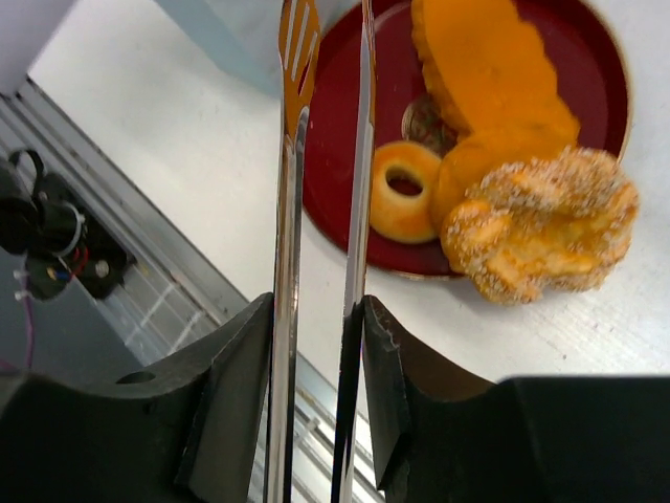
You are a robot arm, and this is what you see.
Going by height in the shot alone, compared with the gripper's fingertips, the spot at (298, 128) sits higher.
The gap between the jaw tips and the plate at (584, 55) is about 36.2 cm.
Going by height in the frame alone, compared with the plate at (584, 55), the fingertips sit lower.
